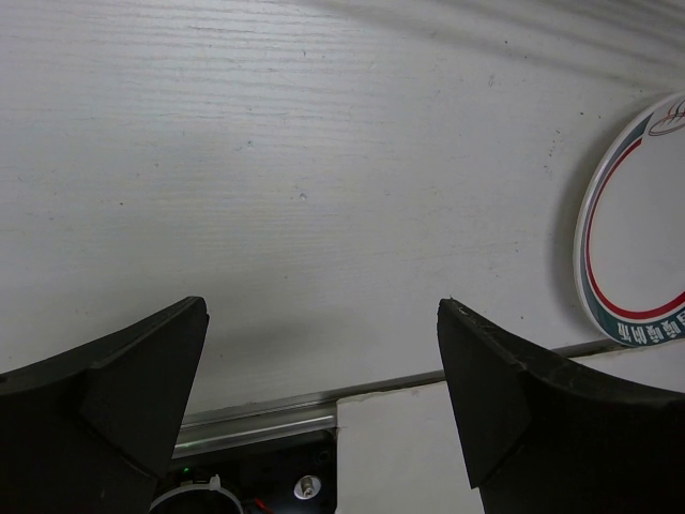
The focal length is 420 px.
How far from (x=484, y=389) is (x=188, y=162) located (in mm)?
189

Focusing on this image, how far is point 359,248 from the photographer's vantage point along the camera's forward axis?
269 mm

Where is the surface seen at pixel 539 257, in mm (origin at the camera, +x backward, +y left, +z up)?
(-315, -155, 3)

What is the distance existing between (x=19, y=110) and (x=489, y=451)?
9.52 inches

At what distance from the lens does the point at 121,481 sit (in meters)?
0.093

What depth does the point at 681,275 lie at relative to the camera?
1.171ft

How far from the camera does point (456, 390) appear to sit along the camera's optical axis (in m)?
0.127

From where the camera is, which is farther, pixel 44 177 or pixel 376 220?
pixel 376 220

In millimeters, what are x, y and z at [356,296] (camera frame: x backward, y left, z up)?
(-277, -15, -23)

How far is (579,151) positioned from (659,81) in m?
0.083

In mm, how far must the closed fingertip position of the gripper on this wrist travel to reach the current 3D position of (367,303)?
135

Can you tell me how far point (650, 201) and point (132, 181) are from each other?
0.375 meters

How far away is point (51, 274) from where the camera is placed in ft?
0.721

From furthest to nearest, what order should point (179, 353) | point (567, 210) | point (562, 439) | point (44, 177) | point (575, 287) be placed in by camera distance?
point (575, 287)
point (567, 210)
point (44, 177)
point (179, 353)
point (562, 439)

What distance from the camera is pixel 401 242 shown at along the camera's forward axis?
27.7 cm

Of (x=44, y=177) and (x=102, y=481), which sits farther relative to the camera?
(x=44, y=177)

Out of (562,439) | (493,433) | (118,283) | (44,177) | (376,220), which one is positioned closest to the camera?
(562,439)

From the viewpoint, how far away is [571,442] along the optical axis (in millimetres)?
65

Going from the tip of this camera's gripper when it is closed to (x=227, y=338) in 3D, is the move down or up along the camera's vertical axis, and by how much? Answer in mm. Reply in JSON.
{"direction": "down", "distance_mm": 31}

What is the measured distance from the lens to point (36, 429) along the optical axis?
6.7 centimetres

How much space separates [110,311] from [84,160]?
8.2 centimetres

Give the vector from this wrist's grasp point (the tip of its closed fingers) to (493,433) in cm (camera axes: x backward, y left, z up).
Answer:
(5.3, -4.2, -2.3)

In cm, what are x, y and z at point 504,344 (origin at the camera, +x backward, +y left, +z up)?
(-9.9, -4.0, -2.0)

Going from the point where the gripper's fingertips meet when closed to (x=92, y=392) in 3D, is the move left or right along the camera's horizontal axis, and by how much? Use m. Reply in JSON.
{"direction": "left", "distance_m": 0.042}

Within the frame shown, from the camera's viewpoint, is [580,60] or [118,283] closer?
[118,283]

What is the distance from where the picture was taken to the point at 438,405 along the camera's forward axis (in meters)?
0.314

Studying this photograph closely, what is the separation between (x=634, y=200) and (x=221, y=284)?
1.044 feet
